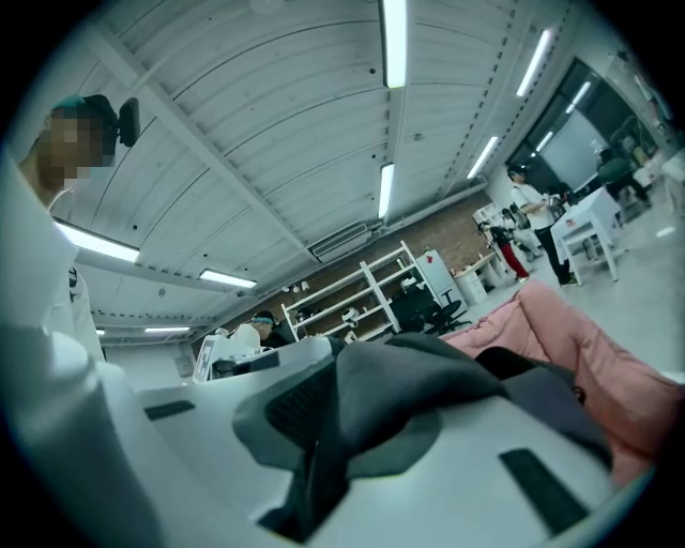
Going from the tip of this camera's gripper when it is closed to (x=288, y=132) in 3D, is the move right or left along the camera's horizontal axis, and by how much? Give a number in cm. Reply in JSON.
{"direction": "left", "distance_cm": 55.0}

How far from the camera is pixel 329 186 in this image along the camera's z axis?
2.25 meters

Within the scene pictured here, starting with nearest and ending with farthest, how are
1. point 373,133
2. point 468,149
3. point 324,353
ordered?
point 324,353
point 373,133
point 468,149

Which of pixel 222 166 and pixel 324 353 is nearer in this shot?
pixel 324 353

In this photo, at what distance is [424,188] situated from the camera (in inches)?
134.19

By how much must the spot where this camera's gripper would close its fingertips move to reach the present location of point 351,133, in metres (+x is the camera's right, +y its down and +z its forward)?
(0.098, -1.753, 1.445)

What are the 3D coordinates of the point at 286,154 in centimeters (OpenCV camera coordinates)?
(-63.9, -134.8, 148.9)

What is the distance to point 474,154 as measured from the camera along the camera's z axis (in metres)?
2.54

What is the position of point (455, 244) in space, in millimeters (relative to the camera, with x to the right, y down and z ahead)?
(2956, -836, 3752)

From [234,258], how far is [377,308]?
9.520 feet

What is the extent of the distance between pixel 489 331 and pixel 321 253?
3261 millimetres

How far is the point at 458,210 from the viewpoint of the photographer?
3927 millimetres

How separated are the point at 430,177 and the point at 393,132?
197.6cm

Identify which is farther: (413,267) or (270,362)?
(413,267)

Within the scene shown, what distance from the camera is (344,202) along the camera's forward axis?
9.026 ft

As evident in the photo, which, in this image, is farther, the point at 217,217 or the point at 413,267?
the point at 413,267

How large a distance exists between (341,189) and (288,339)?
3.42 metres

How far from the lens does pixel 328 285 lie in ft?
13.23

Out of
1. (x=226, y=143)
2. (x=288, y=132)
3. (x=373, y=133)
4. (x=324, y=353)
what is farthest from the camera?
(x=373, y=133)

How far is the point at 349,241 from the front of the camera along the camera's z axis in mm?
3514

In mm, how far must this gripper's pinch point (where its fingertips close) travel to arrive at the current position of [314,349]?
22

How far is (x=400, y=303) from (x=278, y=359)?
119.33 inches

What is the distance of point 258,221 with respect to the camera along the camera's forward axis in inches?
85.31

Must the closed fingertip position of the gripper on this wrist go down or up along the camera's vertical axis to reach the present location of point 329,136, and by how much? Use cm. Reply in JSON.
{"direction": "up", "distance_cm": 163.8}

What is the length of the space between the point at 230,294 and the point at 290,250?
185.0cm

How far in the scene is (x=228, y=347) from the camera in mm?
162

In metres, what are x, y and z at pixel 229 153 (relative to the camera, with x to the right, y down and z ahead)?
(-1.111, -1.192, 1.148)
